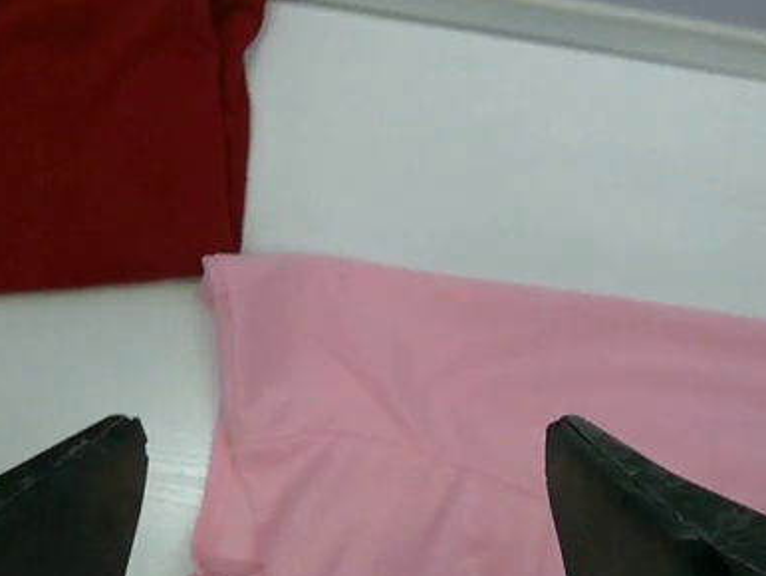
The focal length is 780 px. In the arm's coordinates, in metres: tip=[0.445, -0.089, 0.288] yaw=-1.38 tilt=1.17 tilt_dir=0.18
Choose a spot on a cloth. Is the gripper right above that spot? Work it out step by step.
Cloth: pixel (24, 110)
Where the gripper would land: (354, 520)
Gap right in the image ≈ -0.189 m
Gap up in the image ≈ 0.227 m
Image right, in the arm's axes = (cos(yaw), sin(yaw)) = (cos(-1.38), sin(-1.38)) = (0.190, -0.982)
Image up, in the arm's axes = (-sin(yaw), cos(yaw)) = (0.982, 0.190)
Move = gap right * image right + gap up * image up = -0.189 * (0.190, -0.982) + 0.227 * (0.982, 0.190) = (0.187, 0.229) m
Goal = tip + move = (0.445, -0.089) + (0.187, 0.229) = (0.632, 0.140) m
Length of the move = sqrt(0.187^2 + 0.229^2) = 0.296 m
Lined up (within 0.02 m)? 0.296 >= 0.02, so no
